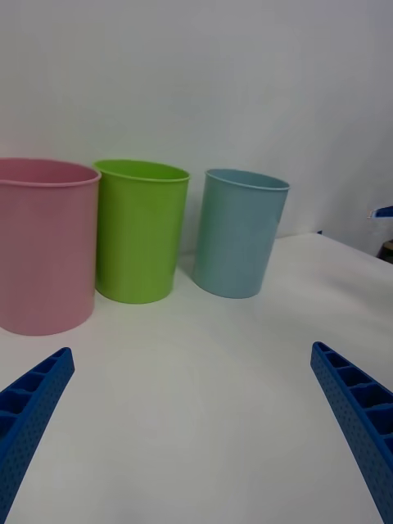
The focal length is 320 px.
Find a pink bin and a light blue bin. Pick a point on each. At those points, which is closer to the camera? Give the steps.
Pink bin: pixel (41, 246), depth: about 37.9 cm
Light blue bin: pixel (238, 232), depth: about 54.5 cm
Compare the depths: 37.9 < 54.5
Answer: pink bin
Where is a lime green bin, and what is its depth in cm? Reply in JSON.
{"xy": [139, 229], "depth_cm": 47.4}
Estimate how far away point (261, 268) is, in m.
0.60
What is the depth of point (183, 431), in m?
0.34
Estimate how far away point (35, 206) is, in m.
0.35
